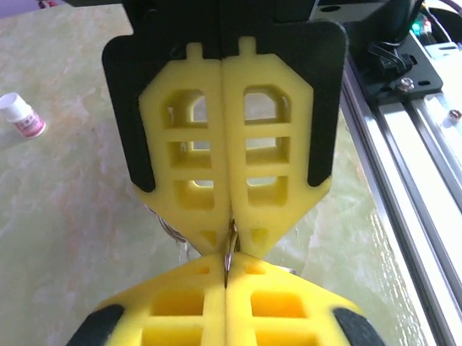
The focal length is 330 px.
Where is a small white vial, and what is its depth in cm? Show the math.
Position in the image: (19, 114)
Endpoints: (12, 123), (30, 106)
Apparent size = √((30 - 12)² + (123 - 106)²) = 25 px
True size ≈ 2.6 cm
Distance from the camera = focal length × true size / apparent size = 330 × 2.6 / 25 = 34.3 cm
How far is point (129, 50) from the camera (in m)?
0.07
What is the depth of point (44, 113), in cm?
41.5
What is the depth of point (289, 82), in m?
0.07
